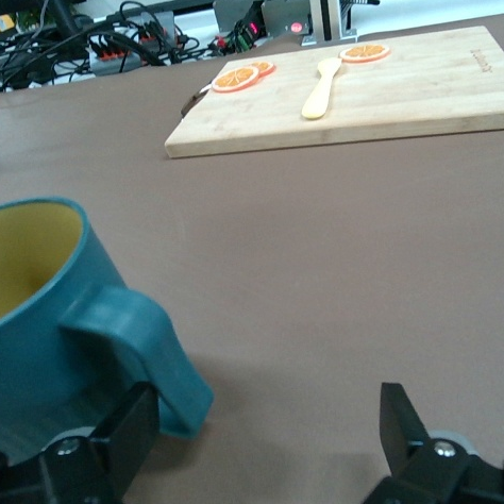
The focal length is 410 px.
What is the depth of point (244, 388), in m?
0.198
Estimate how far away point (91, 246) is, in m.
0.145
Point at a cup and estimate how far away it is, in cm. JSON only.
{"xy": [53, 338], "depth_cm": 12.8}
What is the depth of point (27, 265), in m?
0.183
